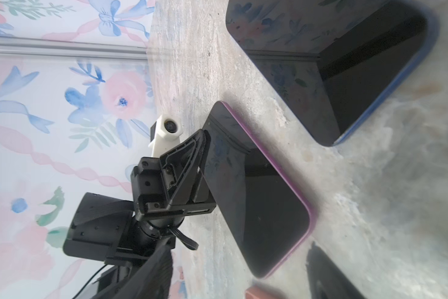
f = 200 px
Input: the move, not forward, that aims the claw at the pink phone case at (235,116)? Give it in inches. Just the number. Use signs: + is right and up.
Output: -0.1, 0.6
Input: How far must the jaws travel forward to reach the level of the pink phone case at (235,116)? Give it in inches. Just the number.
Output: 5.2
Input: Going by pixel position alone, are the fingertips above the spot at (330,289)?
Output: yes
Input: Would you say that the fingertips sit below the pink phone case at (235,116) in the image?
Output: yes
